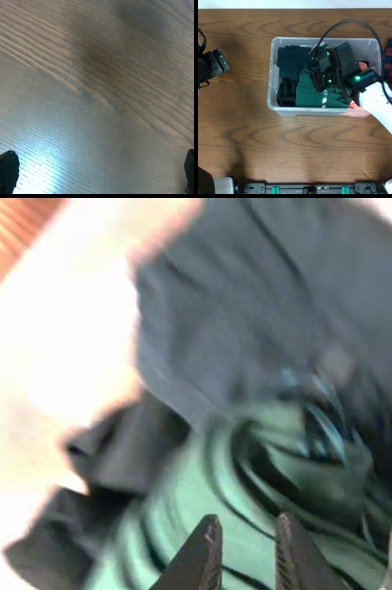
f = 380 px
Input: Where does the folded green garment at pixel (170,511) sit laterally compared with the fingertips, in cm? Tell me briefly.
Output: About 3 cm to the left, I think.
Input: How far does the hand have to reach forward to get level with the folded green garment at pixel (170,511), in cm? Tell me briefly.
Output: Estimated 3 cm.
